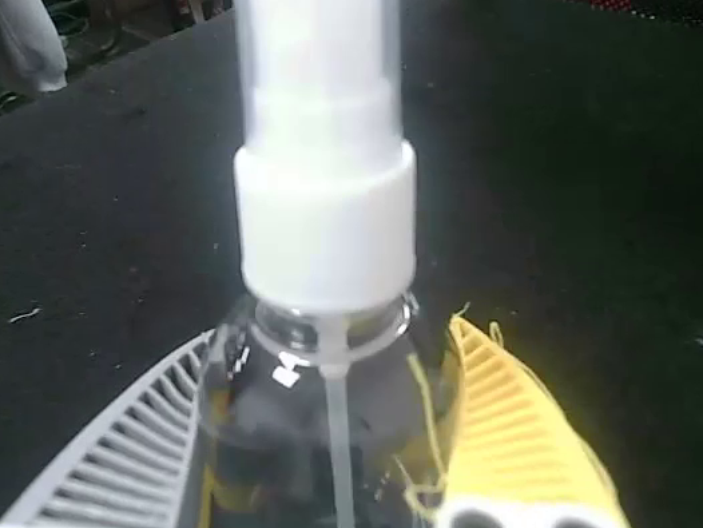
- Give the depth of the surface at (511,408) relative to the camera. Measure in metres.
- 0.102 metres
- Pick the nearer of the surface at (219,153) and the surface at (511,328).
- The surface at (511,328)
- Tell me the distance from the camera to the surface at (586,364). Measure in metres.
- 0.202 metres
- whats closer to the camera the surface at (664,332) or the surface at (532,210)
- The surface at (664,332)
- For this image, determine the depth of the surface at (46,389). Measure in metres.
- 0.208 metres
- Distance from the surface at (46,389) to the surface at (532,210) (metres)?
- 0.200 metres
